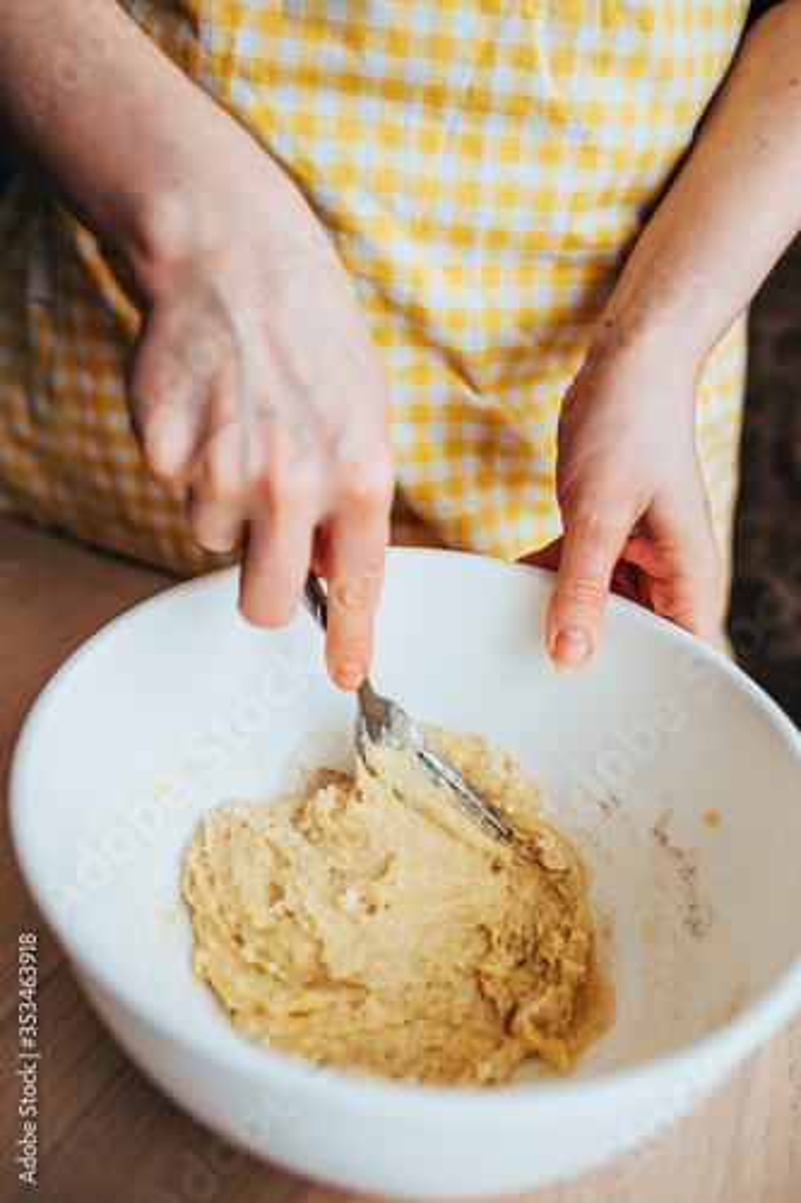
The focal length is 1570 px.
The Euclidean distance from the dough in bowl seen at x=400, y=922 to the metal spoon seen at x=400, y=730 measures 7 centimeters.
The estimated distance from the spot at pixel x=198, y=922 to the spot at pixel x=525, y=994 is 11 centimeters.
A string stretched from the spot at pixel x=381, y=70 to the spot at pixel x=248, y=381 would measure 19 centimeters.
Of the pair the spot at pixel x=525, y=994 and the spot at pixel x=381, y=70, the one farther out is the spot at pixel x=381, y=70.
